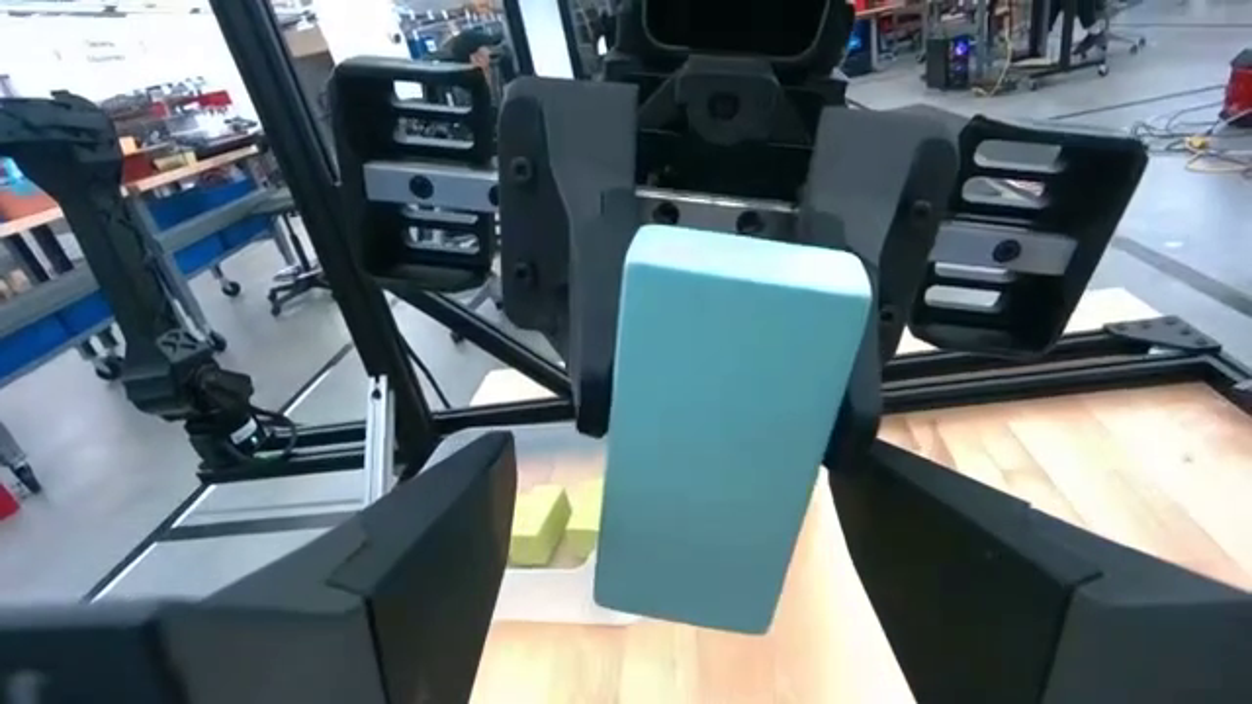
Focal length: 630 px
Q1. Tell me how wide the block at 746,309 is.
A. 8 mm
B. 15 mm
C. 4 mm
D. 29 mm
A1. D

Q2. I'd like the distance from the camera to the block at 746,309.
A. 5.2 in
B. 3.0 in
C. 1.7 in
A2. B

